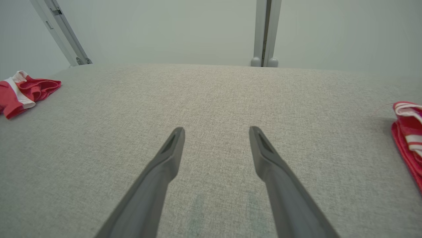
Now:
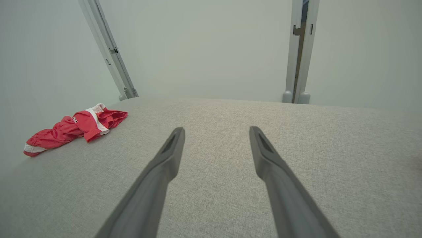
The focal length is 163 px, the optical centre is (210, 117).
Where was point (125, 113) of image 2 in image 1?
[57, 83]
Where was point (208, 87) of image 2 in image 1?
[172, 54]
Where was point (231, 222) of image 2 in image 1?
hidden
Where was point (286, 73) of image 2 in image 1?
[254, 37]
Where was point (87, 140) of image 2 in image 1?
[7, 117]
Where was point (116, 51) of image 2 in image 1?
[59, 12]
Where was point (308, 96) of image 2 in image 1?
[276, 62]
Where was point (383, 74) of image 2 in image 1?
[349, 37]
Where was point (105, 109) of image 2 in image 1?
[28, 77]
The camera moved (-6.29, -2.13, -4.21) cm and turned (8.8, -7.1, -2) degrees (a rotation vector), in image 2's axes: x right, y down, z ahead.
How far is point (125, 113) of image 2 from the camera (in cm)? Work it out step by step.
Match in image 1: (57, 83)
Lens distortion: too large to triangulate
Depth by eye ≈ 45.5 cm
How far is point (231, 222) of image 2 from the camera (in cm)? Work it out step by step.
Match in image 1: hidden, so can't triangulate
Depth by eye ≈ 18.8 cm
